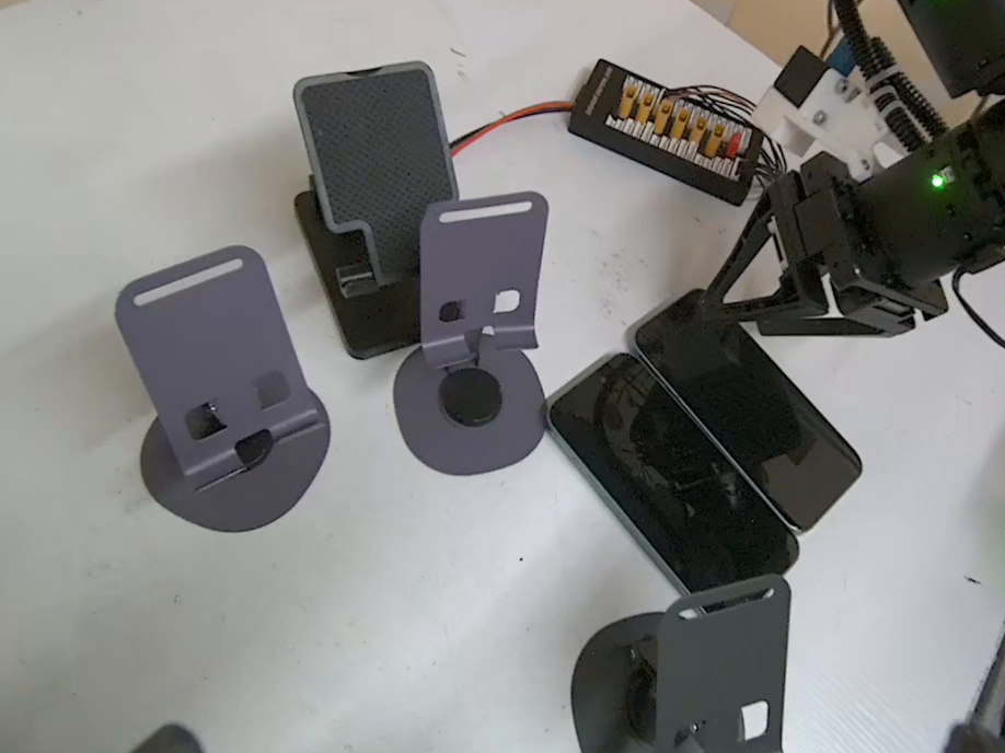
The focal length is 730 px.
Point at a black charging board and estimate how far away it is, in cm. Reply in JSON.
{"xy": [632, 116], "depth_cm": 53.6}
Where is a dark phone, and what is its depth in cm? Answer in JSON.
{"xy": [757, 413], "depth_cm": 44.2}
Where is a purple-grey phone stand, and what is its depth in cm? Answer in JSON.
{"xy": [239, 436], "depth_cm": 31.8}
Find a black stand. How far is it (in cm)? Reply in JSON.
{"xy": [677, 682], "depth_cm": 27.3}
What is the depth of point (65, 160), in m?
0.431
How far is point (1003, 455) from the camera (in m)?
0.468
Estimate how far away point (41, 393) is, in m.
0.360
